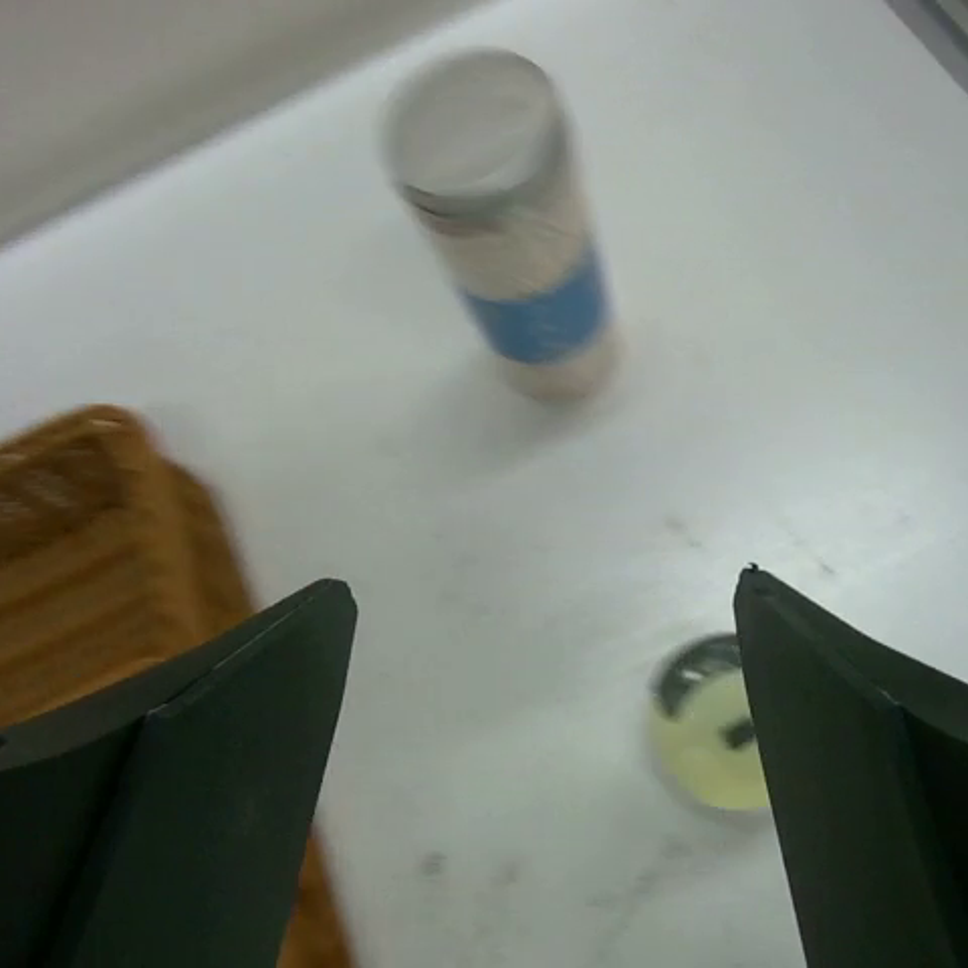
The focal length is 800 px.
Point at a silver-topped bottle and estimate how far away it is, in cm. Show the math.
Position in the image: (505, 222)
Opposite edges: (432, 245), (587, 208)
Apparent span = √((587 - 432)² + (245 - 208)²) = 159 px
Real span ≈ 5.4 cm
Depth = focal length × real span / apparent span = 800 × 5.4 / 159 = 27.2 cm
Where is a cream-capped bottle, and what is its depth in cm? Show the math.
Position in the image: (517, 263)
Opposite edges: (434, 244), (585, 209)
Apparent span = √((585 - 434)² + (244 - 209)²) = 155 px
Real span ≈ 5.2 cm
Depth = focal length × real span / apparent span = 800 × 5.2 / 155 = 26.8 cm
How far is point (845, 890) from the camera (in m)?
0.092
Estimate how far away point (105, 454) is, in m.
0.362
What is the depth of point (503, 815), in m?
0.320
